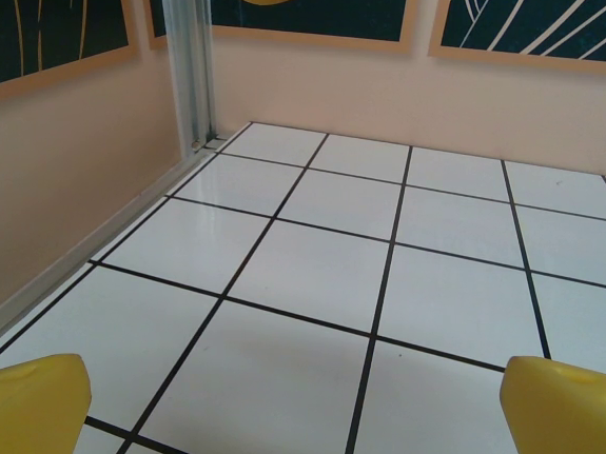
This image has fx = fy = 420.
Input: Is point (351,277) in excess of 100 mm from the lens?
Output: yes
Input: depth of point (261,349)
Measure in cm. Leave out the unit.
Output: 24.2
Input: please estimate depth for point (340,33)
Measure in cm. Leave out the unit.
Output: 45.0
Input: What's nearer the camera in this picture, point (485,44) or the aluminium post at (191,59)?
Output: point (485,44)
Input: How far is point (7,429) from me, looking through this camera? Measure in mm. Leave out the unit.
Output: 62
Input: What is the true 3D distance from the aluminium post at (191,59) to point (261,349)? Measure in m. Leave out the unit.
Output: 0.379
